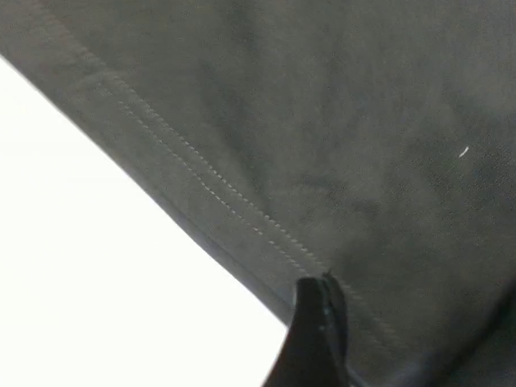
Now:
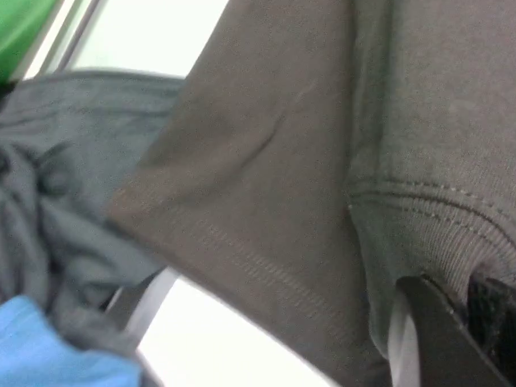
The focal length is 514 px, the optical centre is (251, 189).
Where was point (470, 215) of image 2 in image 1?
moved
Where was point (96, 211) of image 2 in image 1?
out of view
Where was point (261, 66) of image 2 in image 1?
out of view
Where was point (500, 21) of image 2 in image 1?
out of view
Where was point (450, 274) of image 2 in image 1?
moved
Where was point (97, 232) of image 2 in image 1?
out of view
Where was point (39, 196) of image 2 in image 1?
out of view
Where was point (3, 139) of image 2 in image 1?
out of view
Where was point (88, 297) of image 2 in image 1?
out of view
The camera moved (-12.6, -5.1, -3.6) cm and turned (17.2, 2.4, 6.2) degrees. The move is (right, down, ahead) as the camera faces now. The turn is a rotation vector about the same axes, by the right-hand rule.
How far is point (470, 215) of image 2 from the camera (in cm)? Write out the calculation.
In image 1: it moved, so can't triangulate
Depth by eye: about 12.0 cm
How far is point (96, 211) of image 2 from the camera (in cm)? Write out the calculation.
In image 1: out of view, so can't triangulate
Depth by eye: about 24.4 cm
